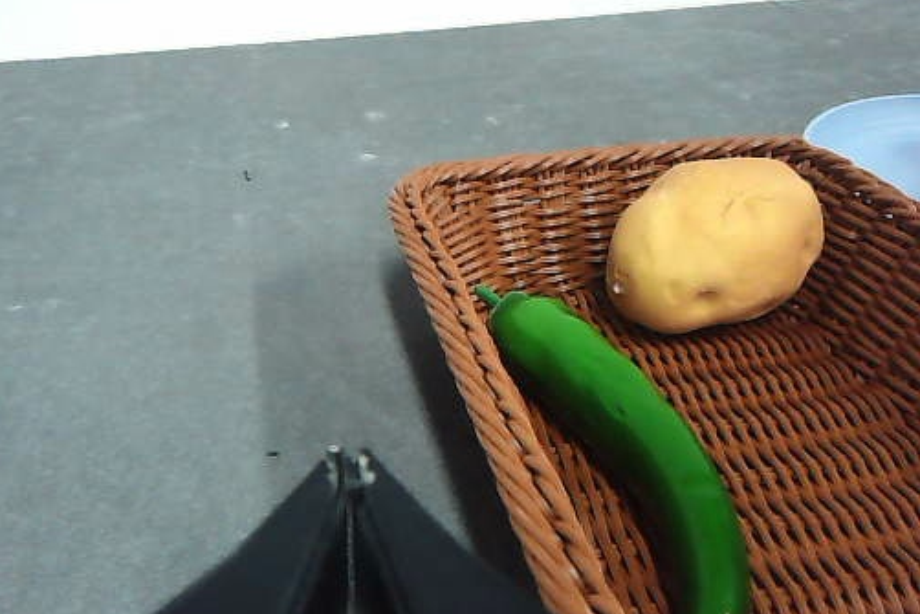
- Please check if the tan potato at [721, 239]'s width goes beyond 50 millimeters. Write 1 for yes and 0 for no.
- 1
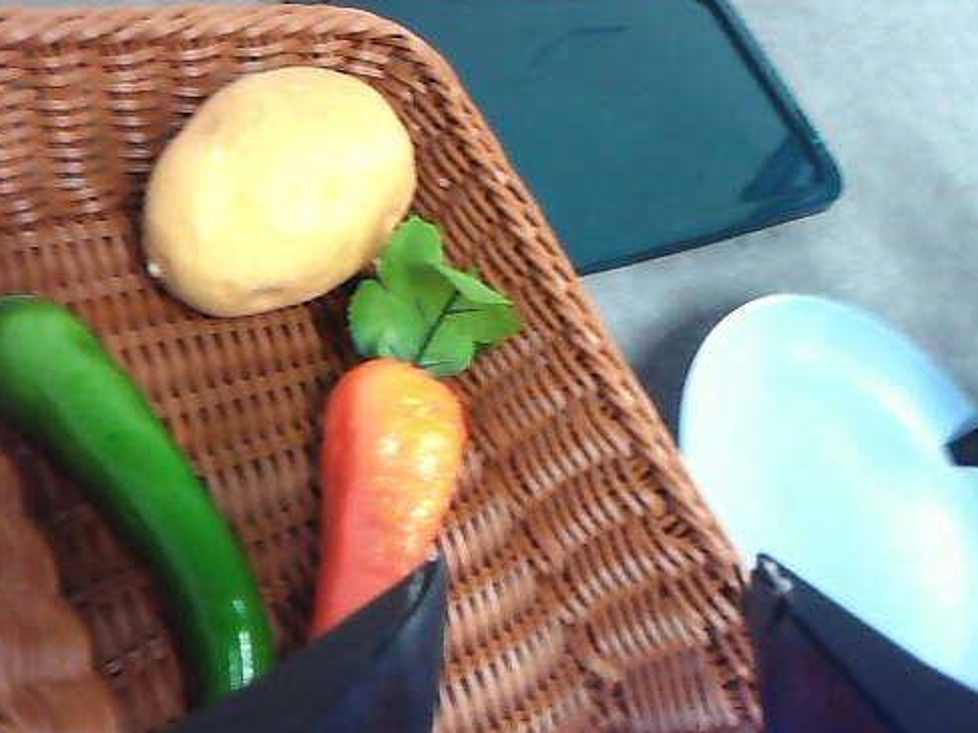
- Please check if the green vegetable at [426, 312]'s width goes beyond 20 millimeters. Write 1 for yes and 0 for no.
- 1
